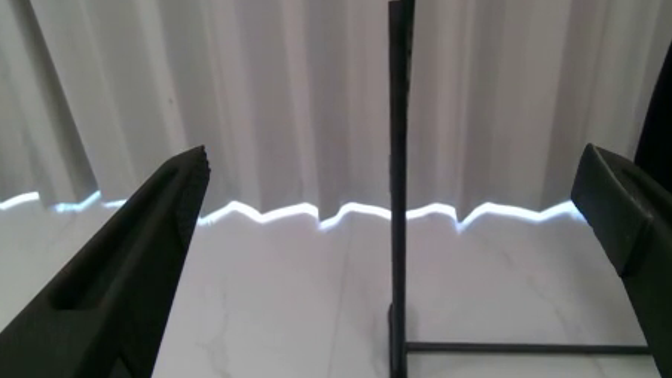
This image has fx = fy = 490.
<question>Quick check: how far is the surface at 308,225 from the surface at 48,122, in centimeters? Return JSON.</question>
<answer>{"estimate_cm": 85.8}</answer>
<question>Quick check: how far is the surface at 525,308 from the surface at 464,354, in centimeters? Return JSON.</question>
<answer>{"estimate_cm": 21.6}</answer>
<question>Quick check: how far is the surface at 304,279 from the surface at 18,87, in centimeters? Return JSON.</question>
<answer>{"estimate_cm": 101.4}</answer>
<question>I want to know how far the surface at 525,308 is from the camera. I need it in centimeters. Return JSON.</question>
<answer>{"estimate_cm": 115.0}</answer>
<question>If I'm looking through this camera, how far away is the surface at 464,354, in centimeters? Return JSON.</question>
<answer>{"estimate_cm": 104.8}</answer>
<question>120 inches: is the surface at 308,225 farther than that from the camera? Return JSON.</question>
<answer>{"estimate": false}</answer>
